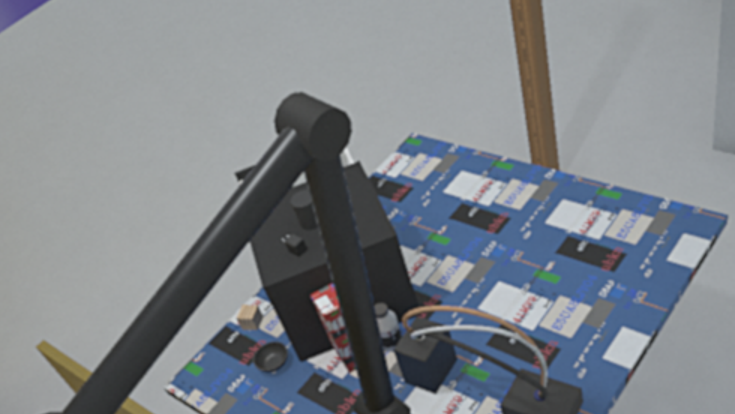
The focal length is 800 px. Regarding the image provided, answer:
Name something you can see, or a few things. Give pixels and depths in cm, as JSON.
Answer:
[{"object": "cylinder", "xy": [303, 210], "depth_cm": 162.2}, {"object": "bowl", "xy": [270, 357], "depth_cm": 174.5}]

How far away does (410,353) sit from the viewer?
152.0cm

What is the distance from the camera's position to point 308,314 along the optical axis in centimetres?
163.9

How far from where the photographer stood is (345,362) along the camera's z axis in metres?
1.638

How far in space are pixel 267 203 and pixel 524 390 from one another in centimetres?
73.2

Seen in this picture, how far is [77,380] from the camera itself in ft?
4.766

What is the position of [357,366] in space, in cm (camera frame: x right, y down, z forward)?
(-1.5, 25.2, 124.4)

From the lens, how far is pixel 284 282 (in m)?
1.571

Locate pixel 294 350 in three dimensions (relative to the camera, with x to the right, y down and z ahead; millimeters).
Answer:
(-156, 307, 1695)

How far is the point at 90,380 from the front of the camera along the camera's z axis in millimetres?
932

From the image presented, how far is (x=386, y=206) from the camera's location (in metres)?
2.037

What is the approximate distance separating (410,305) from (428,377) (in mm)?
213

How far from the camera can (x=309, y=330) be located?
1.668m
